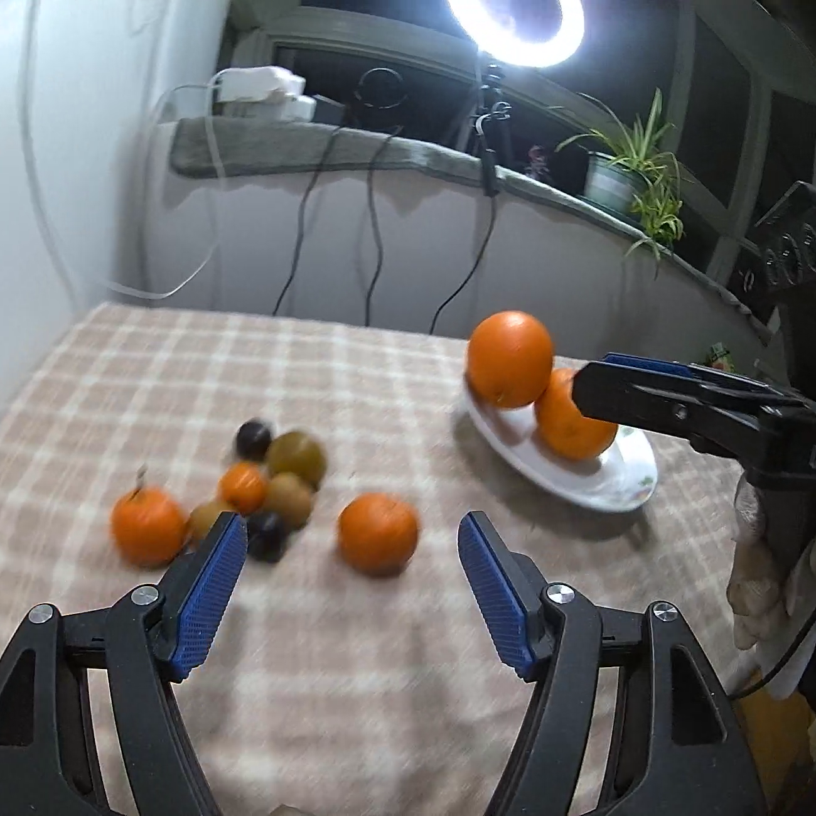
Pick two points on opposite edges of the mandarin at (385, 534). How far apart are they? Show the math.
True span ~ 3.8 cm
Edges: (336, 534), (419, 534)
Span in the image = 419 - 336 = 83 px
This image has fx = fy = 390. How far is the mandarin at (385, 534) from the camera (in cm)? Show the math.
Depth = focal length * true span / span in the image = 390 * 3.8 / 83 = 17.9 cm
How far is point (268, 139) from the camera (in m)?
0.378
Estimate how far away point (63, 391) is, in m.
0.229
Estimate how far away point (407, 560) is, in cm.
17.5
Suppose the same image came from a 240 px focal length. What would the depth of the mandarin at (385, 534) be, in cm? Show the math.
Depth = focal length * true span / span in the image = 240 * 3.8 / 83 = 11.0 cm
